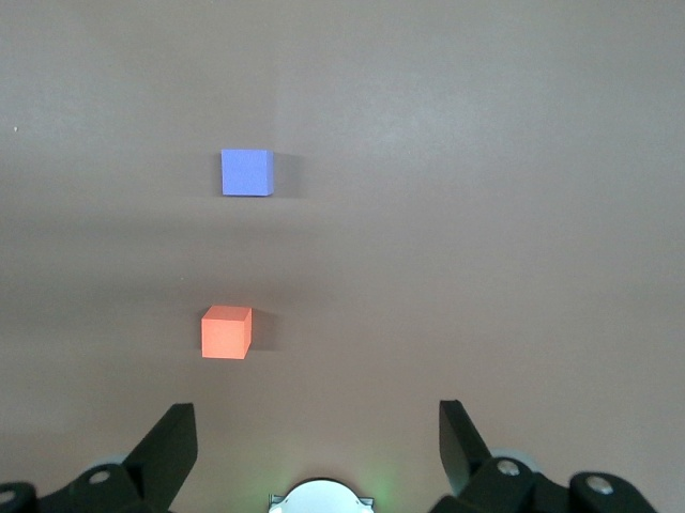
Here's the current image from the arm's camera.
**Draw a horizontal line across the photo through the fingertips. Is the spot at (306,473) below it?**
Yes.

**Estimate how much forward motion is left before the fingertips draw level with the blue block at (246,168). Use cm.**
I'd say 40.6 cm.

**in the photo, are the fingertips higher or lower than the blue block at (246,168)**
The fingertips are lower in the photo.

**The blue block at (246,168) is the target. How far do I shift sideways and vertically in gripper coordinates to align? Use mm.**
Shift 116 mm to the left and 134 mm up.

